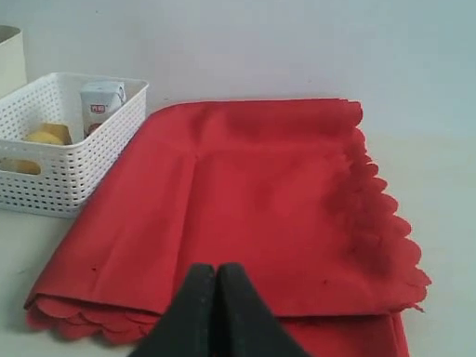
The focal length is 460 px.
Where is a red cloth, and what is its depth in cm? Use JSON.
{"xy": [269, 187], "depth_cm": 52.2}
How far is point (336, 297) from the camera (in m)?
0.36
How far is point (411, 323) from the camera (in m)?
0.37
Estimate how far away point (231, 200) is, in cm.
49.6
